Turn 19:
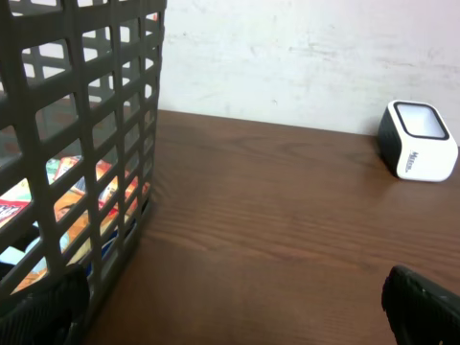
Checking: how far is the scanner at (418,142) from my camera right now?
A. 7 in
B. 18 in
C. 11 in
B.
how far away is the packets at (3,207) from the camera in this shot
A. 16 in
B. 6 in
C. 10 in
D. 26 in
C.
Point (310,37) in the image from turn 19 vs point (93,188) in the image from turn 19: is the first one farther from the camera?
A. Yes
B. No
A.
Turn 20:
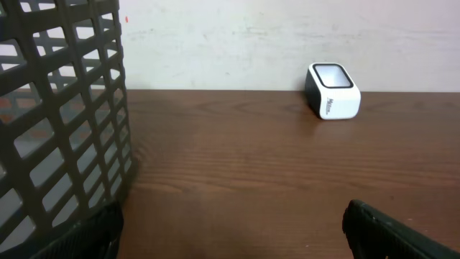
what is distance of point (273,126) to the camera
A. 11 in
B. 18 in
B.
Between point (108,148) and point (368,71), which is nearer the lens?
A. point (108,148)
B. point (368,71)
A.
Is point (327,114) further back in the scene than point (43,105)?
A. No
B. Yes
B.
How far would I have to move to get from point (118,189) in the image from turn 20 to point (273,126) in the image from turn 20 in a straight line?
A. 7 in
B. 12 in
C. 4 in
B.
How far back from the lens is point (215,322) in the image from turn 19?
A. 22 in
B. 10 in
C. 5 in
B.
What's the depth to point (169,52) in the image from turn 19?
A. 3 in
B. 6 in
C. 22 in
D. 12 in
C.
